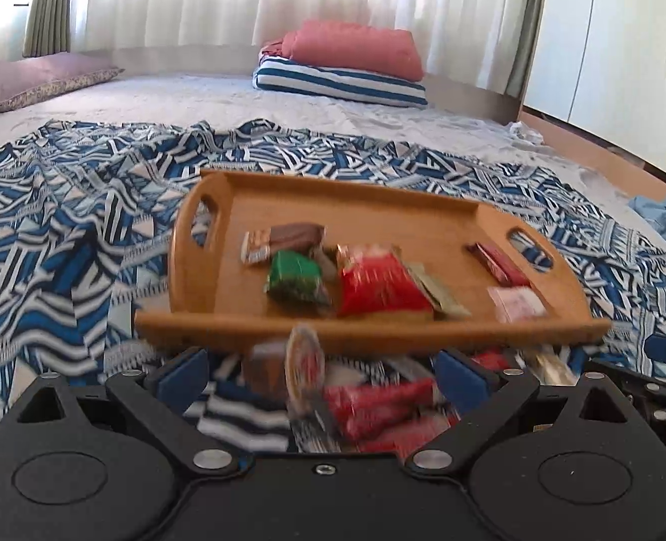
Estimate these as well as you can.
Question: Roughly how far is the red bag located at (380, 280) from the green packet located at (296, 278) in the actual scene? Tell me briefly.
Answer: The distance is about 5.5 centimeters.

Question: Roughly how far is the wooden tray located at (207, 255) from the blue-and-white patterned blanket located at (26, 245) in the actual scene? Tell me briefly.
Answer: The distance is about 18.7 centimeters.

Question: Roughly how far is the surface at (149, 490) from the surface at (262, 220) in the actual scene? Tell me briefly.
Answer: The distance is about 32.1 centimeters.

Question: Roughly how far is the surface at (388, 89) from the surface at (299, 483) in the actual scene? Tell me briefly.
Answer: The distance is about 140.8 centimeters.

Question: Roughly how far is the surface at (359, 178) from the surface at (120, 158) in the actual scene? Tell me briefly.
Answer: The distance is about 33.2 centimeters.

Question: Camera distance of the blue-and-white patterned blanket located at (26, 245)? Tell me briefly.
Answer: Close to 25.8 centimeters.

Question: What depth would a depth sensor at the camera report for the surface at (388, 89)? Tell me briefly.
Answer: 125.9 centimeters or so.

